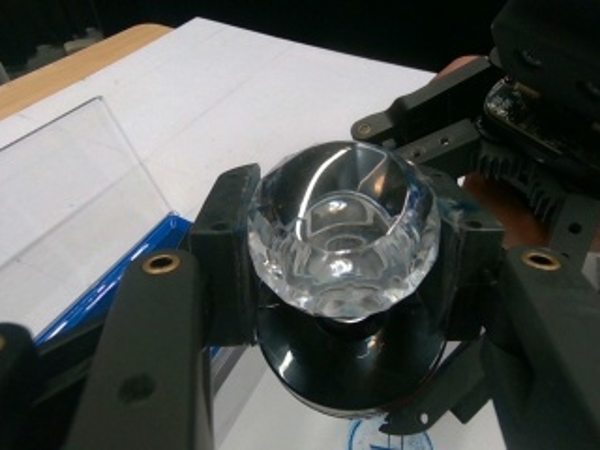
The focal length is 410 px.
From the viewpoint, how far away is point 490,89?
0.480 feet

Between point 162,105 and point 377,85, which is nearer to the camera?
point 162,105

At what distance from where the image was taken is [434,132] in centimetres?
15.5

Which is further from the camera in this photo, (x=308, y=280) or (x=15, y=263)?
(x=15, y=263)

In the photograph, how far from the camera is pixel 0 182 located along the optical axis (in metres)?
0.193

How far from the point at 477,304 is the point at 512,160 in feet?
0.249

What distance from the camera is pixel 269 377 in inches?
8.31

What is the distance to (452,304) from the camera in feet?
0.255

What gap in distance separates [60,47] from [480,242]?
2.283 meters

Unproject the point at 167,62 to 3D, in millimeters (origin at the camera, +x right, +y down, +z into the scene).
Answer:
(-150, -184, 463)

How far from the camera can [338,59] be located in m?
0.490

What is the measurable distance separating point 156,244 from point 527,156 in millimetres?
207

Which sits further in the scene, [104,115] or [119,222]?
[119,222]

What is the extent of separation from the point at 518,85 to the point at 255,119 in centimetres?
28.7

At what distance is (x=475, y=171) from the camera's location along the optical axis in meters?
0.146

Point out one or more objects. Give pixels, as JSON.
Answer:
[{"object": "faceted clear knob", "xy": [344, 229]}]

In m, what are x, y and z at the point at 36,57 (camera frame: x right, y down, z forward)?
(-1.144, -0.730, 1.784)

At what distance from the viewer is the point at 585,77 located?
9.6 centimetres
